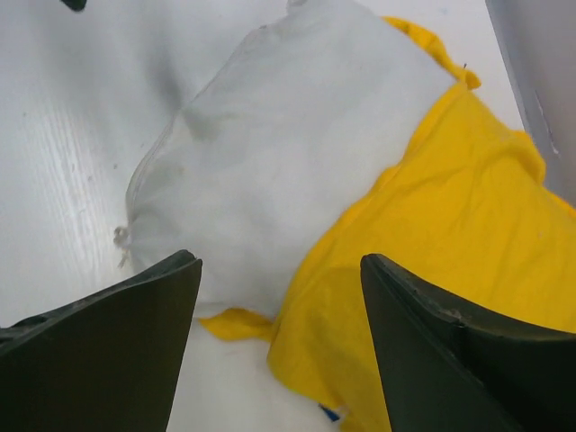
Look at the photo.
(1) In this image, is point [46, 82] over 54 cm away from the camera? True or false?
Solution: False
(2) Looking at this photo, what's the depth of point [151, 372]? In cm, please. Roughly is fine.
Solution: 10 cm
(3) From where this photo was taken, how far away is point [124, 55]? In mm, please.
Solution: 394 mm
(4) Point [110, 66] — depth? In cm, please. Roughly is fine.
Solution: 39 cm
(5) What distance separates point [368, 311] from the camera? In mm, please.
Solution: 142 mm
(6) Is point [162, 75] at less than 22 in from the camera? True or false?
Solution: True
